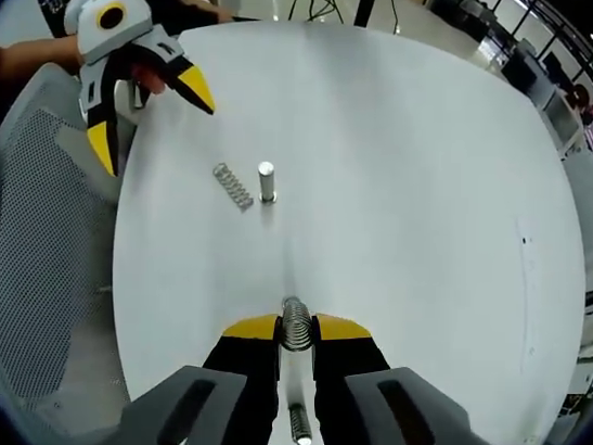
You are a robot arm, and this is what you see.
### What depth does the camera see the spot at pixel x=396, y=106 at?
Its depth is about 0.278 m.

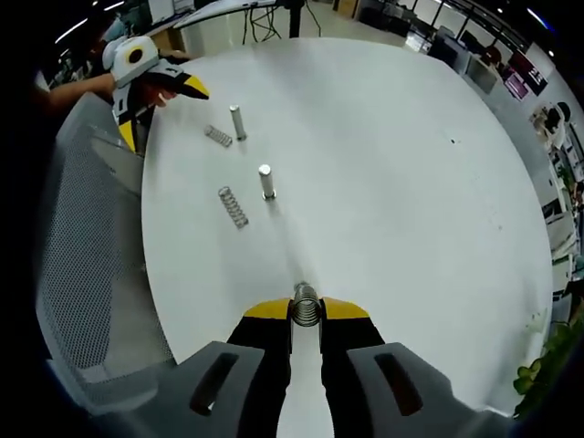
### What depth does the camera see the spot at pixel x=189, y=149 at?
Its depth is about 0.248 m.

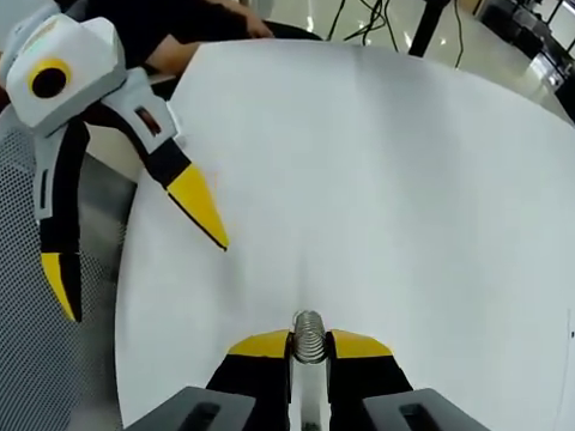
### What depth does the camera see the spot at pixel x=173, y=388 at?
Its depth is about 0.161 m.

